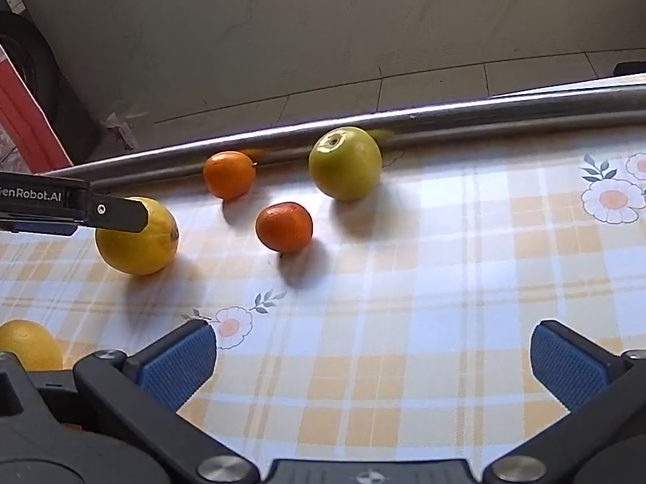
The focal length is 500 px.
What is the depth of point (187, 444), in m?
0.062
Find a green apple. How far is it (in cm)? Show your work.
Location: (346, 159)
Endpoints: (309, 163), (381, 163)
Size in pixels = 381 - 309 = 72 px
Actual size ≈ 4.6 cm
Distance = focal length × actual size / size in pixels = 500 × 4.6 / 72 = 31.9 cm
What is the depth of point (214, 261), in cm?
32.6
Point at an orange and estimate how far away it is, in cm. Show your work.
Location: (282, 226)
Endpoints: (255, 227), (312, 227)
Size in pixels = 312 - 255 = 57 px
Actual size ≈ 3.5 cm
Distance = focal length × actual size / size in pixels = 500 × 3.5 / 57 = 30.7 cm
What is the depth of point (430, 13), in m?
1.278
